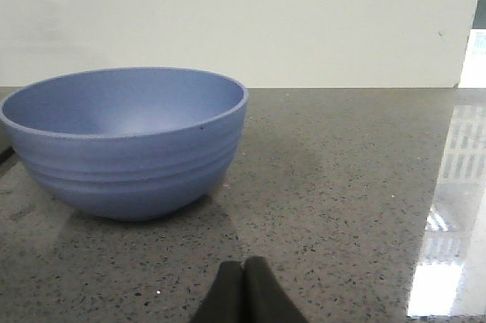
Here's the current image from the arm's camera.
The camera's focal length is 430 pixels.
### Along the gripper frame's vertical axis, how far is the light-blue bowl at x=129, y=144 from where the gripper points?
Estimate: 1 cm up.

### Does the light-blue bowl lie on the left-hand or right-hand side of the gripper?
The answer is left.

